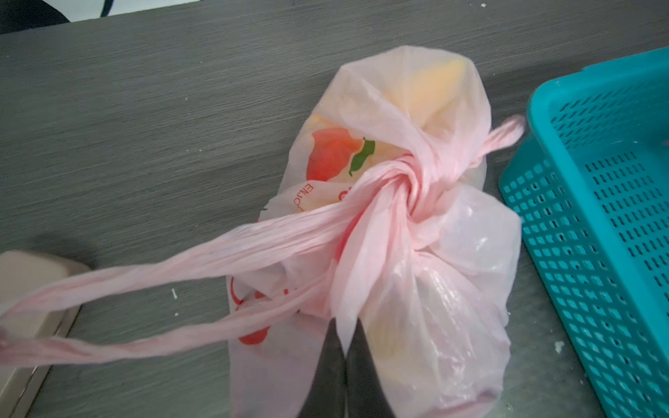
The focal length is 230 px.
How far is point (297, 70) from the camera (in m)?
0.310
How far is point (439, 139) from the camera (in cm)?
12.0
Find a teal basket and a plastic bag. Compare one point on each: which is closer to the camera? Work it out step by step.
Teal basket: at (577, 183), depth ≈ 15.6 cm
Plastic bag: at (389, 215), depth ≈ 10.0 cm
Compare the depths: 10.0 < 15.6
Closer: plastic bag
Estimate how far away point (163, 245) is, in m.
0.240
